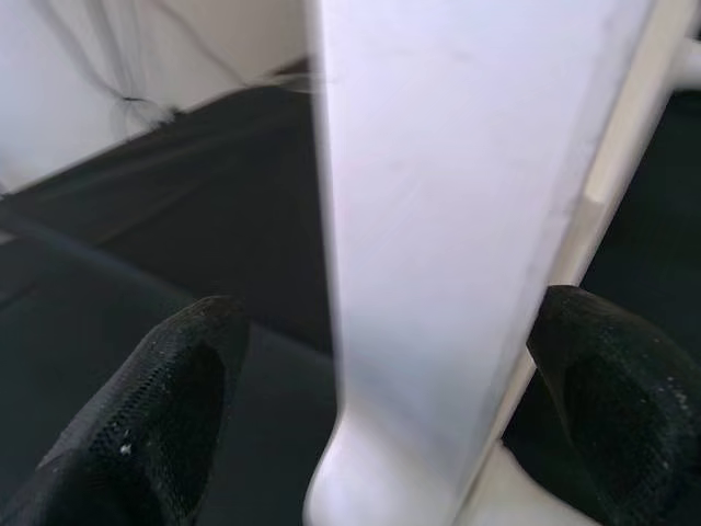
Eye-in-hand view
Of the two, the white board located at [438, 242] and the surface at [42, 244], which is closest to the camera?
the white board located at [438, 242]
distance the surface at [409, 173] and the white board located at [438, 242]
A rough figure will do.
12 mm
Where along the depth axis is the surface at [170, 335], counting from the camera? A rough figure will do.
73 mm
If I drew a straight line from the surface at [180, 242] to the surface at [360, 146], how long would it be? A rough figure will do.
320 mm
What distance separates the surface at [180, 242] from the camera? A rough figure will do.
361 mm
Work out how far the surface at [659, 349] is from the surface at [167, 484]. A rough figure will do.
75 mm
Camera distance of the surface at [409, 173]? A rough figure will do.
70 mm
Estimate the camera's range to the surface at [167, 484]. A rough figure will do.
64 mm
